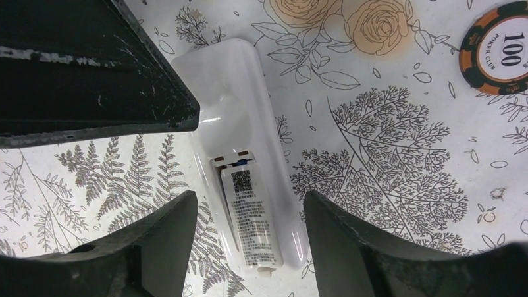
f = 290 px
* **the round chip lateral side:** right
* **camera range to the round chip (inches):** 5.1
